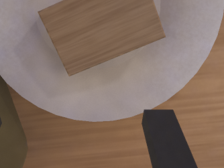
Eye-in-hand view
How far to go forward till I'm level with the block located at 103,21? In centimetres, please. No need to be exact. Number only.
5
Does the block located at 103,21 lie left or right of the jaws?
right
